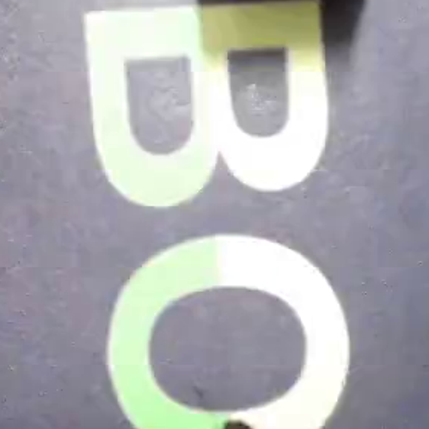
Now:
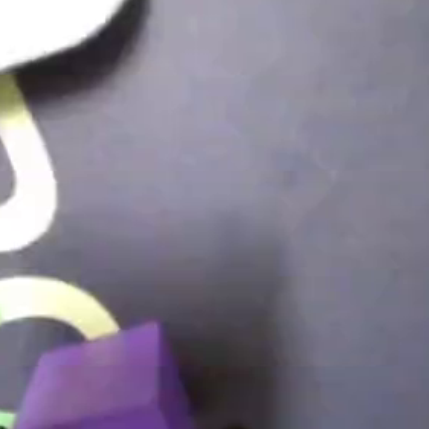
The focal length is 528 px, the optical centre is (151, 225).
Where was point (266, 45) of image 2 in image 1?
out of view
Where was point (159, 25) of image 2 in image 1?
out of view
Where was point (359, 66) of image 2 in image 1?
out of view
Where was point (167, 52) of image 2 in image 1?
out of view
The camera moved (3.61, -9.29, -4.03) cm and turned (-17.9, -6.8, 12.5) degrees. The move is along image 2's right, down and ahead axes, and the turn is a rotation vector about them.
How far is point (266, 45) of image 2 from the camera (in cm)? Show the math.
In image 1: out of view, so can't triangulate
Depth: about 9.9 cm
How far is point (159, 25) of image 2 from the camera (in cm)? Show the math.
In image 1: out of view, so can't triangulate
Depth: about 9.8 cm
